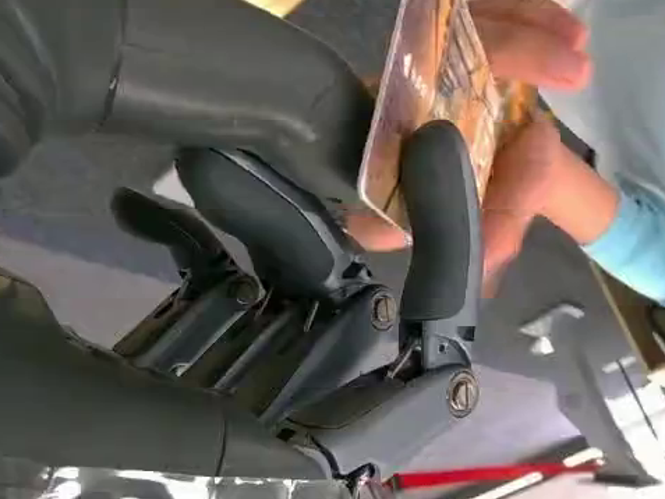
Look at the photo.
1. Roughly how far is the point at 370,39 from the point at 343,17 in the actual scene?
around 4.0 in
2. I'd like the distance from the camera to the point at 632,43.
around 25.5 in
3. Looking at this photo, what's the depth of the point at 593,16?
around 27.8 in
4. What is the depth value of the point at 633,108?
around 25.0 in
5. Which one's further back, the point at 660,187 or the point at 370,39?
the point at 370,39
